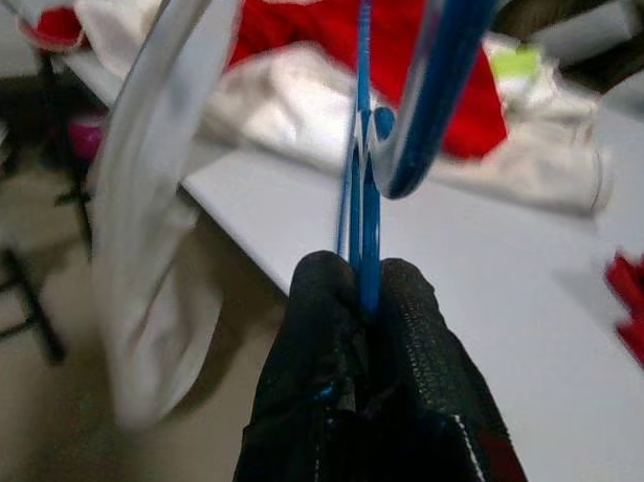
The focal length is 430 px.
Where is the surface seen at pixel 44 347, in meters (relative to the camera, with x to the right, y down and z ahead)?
(-0.594, 0.228, 0.907)

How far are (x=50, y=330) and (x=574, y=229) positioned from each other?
3.308 feet

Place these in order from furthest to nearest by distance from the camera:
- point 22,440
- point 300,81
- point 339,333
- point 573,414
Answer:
point 22,440 > point 300,81 > point 573,414 > point 339,333

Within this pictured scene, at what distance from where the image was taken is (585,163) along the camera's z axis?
0.395 meters

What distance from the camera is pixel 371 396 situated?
0.063 metres

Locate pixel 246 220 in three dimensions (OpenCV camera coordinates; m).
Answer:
(-0.053, -0.015, 0.298)

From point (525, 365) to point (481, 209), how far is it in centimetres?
14.7

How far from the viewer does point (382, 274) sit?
8.3 cm

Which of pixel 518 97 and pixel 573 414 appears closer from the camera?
pixel 573 414

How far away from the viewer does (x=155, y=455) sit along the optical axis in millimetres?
830

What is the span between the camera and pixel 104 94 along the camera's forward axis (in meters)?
0.385

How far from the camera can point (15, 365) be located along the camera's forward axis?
88.0 cm

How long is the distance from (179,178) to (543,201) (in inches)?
12.79

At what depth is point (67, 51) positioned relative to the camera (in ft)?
1.430

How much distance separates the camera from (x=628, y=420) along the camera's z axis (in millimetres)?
243

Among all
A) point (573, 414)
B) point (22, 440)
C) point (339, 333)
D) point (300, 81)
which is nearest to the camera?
point (339, 333)

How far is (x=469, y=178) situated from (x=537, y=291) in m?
0.129

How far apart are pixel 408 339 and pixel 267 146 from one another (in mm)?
317

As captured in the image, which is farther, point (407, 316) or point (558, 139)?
point (558, 139)

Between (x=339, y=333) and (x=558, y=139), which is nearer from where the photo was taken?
(x=339, y=333)

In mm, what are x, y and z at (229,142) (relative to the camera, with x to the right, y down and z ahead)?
(-79, -84, 362)

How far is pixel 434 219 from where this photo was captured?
338 mm

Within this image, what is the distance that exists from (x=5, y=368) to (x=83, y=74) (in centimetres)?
75.6
